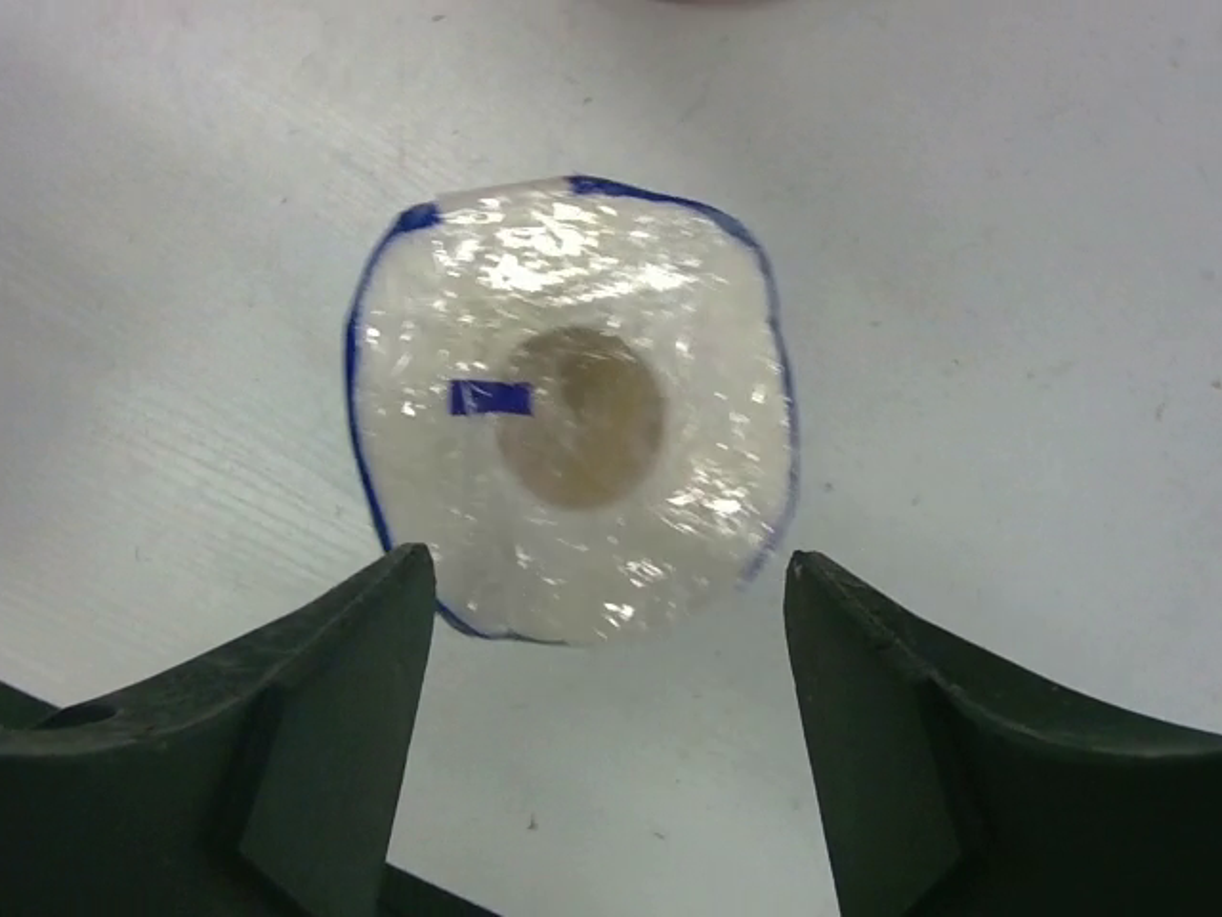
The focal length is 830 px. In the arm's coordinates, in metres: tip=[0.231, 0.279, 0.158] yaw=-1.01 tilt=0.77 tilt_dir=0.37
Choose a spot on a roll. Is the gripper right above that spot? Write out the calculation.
Roll: at (577, 421)
Spot straight below the gripper: (581, 520)
Offset right in the image: about -0.001 m
Offset up in the image: about 0.023 m
Image right, in the arm's axes = (cos(yaw), sin(yaw)) = (cos(-1.01), sin(-1.01)) = (0.532, -0.847)
Image up, in the arm's axes = (-sin(yaw), cos(yaw)) = (0.847, 0.532)
Move = offset right * image right + offset up * image up = -0.001 * (0.532, -0.847) + 0.023 * (0.847, 0.532) = (0.019, 0.013) m
Goal = tip + move = (0.231, 0.279) + (0.019, 0.013) = (0.250, 0.292) m
Length of the move = sqrt(0.019^2 + 0.013^2) = 0.023 m
Lined up (within 0.02 m)? 0.023 >= 0.02, so no
